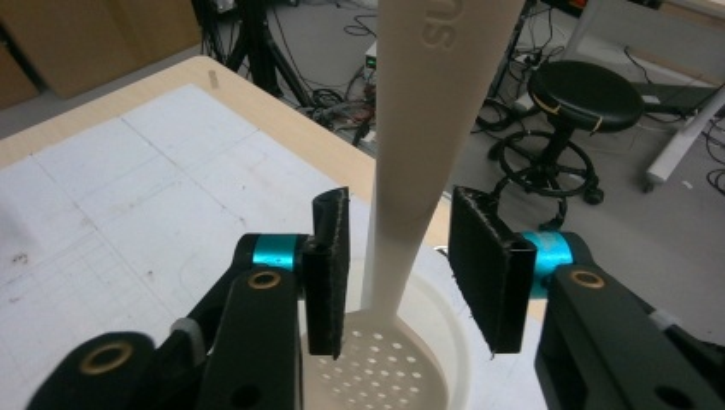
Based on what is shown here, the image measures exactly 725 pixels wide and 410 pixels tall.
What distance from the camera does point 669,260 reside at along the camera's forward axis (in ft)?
4.045

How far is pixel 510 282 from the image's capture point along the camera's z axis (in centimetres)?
7.6

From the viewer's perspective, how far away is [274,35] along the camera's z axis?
2092mm

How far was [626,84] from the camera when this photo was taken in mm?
1008

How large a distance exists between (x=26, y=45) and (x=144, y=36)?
453 mm

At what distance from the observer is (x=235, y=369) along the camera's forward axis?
0.161 ft

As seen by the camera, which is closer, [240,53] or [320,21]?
[240,53]

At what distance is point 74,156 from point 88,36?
143.2 cm

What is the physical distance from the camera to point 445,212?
498mm

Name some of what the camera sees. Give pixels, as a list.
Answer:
- handle (423, 128)

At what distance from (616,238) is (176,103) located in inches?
54.86

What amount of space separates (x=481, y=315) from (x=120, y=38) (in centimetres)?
209.1

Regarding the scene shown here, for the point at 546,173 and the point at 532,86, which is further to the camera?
the point at 546,173

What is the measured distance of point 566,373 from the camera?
0.065 m

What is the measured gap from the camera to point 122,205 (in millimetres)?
478

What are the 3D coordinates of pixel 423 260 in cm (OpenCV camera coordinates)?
(7.2, 6.7, 44.1)

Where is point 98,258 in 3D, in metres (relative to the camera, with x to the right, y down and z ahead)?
(-0.306, 0.063, 0.429)
